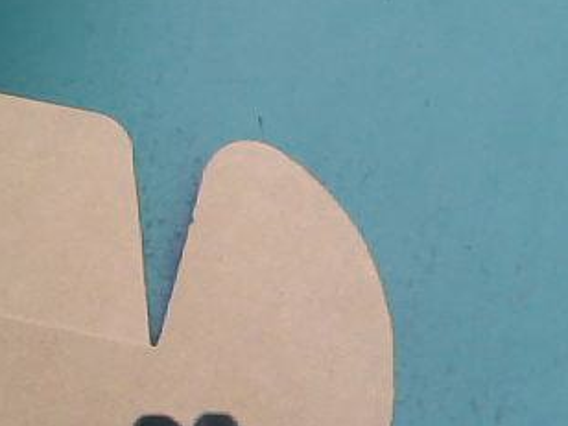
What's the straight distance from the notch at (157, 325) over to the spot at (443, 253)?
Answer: 12.8 cm.
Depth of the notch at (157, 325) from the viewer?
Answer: 38.2 cm.
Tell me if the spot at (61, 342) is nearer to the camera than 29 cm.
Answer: No.
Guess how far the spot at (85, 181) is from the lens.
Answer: 39.6 cm.
